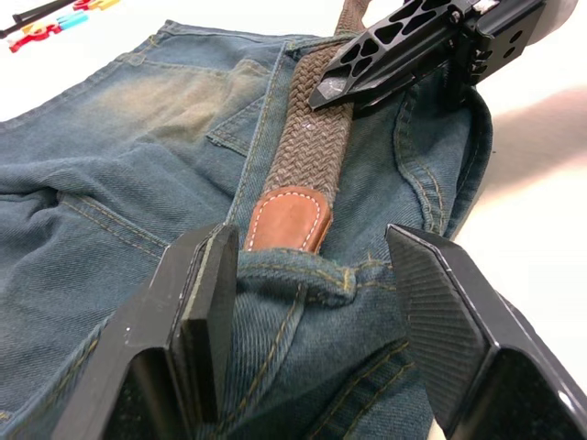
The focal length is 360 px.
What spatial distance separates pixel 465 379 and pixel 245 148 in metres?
0.182

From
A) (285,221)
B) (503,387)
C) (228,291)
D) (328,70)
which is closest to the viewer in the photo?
(503,387)

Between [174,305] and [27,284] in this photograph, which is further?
[27,284]

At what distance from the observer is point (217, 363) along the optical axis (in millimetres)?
65

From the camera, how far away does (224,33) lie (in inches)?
15.31

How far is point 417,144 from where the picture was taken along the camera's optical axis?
18.0 cm

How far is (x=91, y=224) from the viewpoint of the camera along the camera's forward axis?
19.0 cm

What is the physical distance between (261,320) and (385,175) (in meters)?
0.100

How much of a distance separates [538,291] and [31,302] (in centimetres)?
22.6

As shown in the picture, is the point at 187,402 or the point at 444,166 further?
the point at 444,166

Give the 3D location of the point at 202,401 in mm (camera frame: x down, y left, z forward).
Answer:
(32, 16, 64)

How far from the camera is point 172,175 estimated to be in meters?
0.210

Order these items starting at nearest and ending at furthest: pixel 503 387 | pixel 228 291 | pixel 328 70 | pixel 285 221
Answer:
1. pixel 503 387
2. pixel 228 291
3. pixel 285 221
4. pixel 328 70

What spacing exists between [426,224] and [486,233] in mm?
41

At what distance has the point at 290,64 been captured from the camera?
0.622 ft

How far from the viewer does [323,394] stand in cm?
11.6

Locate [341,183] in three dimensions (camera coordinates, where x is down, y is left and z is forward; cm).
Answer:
(-1.6, -2.3, 16.4)

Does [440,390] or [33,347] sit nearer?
[440,390]

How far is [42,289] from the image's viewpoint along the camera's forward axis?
17.4 cm

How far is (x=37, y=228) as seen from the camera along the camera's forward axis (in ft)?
0.634

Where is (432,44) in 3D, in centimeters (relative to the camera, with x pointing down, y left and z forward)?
(-7.4, -6.0, 15.1)

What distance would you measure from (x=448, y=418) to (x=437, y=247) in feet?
0.108

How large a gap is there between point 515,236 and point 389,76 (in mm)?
92
